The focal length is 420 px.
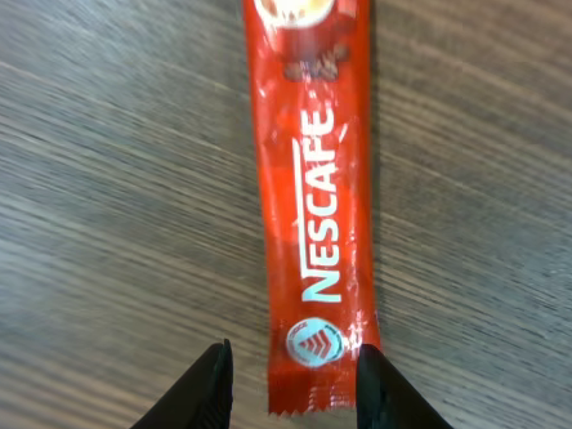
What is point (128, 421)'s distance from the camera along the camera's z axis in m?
0.129

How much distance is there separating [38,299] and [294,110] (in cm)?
9.2

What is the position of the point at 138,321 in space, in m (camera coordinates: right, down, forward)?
(-0.042, 0.031, 0.120)

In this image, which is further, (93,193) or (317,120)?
(93,193)

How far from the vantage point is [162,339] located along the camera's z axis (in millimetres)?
121

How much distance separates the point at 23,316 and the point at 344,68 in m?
0.112

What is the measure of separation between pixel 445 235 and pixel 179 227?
71 millimetres

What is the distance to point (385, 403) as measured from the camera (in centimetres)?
6.7

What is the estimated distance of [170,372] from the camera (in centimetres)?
12.4

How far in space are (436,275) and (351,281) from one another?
0.100ft

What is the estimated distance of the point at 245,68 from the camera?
0.338 feet

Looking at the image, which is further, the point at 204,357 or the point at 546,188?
the point at 546,188

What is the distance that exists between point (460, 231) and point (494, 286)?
0.019 m

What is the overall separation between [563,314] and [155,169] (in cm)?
11.9

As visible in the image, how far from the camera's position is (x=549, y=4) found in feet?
0.317

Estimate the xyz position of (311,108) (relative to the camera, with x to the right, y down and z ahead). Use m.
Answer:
(0.005, -0.023, 0.090)

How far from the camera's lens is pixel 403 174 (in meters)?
0.107

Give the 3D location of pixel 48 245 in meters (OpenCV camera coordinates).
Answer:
(-0.066, 0.009, 0.116)

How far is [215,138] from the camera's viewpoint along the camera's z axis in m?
0.107

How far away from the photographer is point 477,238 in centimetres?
11.1
